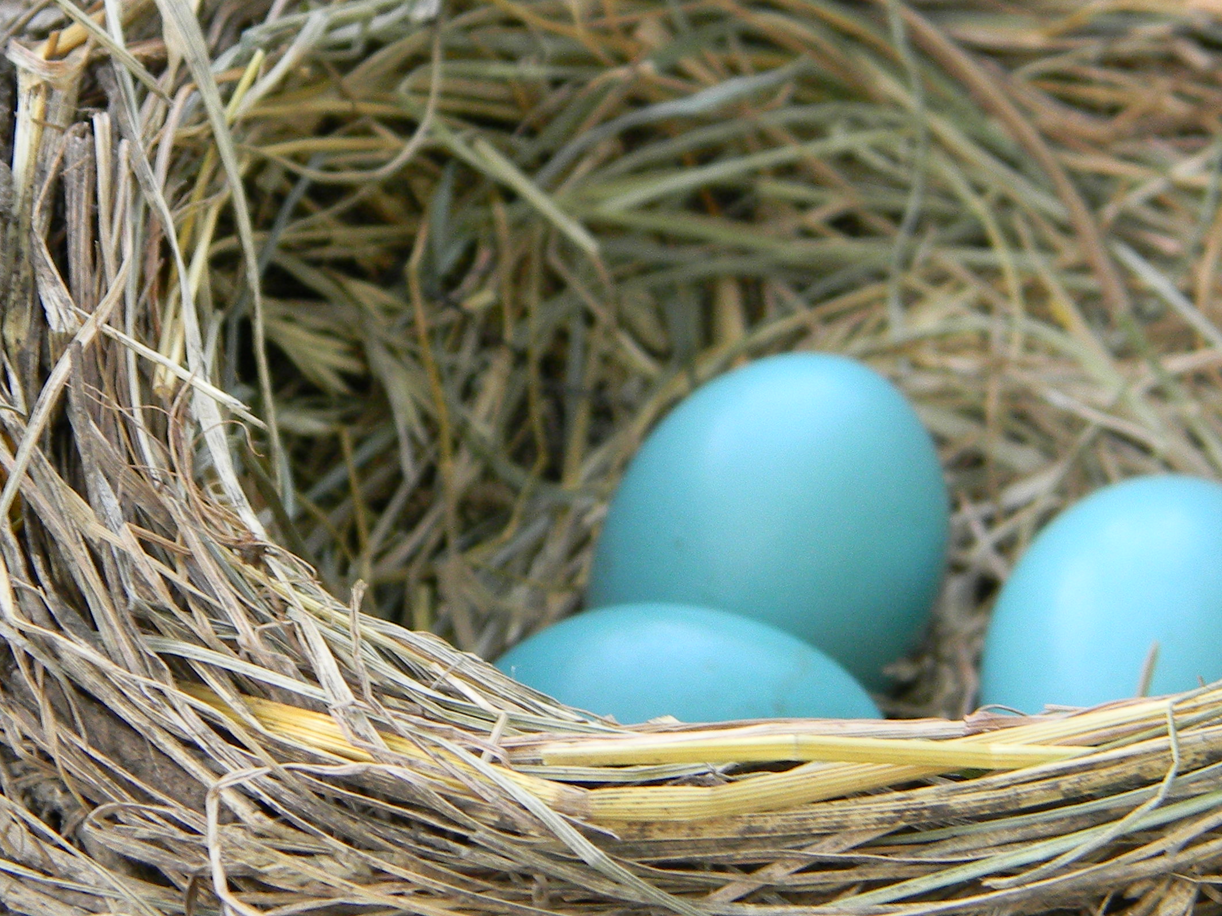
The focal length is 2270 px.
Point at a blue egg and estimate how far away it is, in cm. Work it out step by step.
Position in the image: (683, 666)
Opposite edges: (500, 661), (862, 689)
Size in pixels = sqrt((862 - 500)^2 + (689 - 661)^2) = 363 px
True size: about 2.3 cm
Distance from the camera = focal length * true size / size in pixels = 2270 * 2.3 / 363 = 14.4 cm
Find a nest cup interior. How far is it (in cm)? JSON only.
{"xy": [897, 213], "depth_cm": 19.2}
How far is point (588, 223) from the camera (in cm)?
18.4
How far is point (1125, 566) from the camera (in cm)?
15.2
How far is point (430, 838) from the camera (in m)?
0.118
